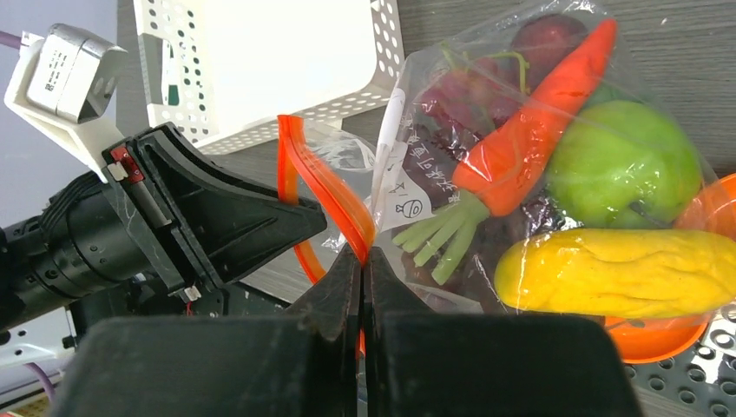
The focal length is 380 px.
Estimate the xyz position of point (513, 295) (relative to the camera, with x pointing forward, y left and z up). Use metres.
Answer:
(0.198, -0.076, -0.045)

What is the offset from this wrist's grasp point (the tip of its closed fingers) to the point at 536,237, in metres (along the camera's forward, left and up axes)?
(0.047, -0.091, 0.002)

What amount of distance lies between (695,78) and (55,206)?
15.72 inches

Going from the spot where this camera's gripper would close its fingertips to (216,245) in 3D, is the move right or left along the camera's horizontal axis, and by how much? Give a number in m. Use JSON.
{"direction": "left", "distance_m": 0.092}

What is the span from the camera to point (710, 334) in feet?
0.761

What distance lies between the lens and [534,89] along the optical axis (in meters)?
0.228

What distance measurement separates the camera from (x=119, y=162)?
0.194 meters

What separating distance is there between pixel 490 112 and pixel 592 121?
0.054m

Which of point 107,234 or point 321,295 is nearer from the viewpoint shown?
point 321,295

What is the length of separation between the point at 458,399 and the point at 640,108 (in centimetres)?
23.4

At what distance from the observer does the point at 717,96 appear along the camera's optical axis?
0.758 feet

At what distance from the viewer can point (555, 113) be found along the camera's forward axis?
209 millimetres

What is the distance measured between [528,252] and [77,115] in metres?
0.238

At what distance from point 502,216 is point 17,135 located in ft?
2.465

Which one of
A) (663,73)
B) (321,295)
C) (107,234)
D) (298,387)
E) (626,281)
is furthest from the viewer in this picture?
(663,73)

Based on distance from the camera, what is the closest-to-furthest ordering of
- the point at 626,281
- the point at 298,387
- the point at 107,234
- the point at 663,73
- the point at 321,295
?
1. the point at 298,387
2. the point at 321,295
3. the point at 626,281
4. the point at 107,234
5. the point at 663,73

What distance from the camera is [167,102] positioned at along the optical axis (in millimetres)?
432

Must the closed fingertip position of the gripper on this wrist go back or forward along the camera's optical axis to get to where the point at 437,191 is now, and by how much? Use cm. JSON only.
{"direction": "forward", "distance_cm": 5.5}

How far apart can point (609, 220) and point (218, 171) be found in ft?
0.766

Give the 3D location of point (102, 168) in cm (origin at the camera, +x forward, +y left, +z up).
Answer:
(19.1, 13.7, 2.1)

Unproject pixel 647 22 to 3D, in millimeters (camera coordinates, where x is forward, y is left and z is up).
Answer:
(246, -184, 124)

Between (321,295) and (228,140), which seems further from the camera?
(228,140)

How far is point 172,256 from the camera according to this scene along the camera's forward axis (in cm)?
21.3

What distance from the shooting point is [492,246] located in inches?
8.08

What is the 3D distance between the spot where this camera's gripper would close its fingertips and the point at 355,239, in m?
0.023

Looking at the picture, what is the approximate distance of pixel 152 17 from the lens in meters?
0.426

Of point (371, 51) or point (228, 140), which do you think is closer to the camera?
point (371, 51)
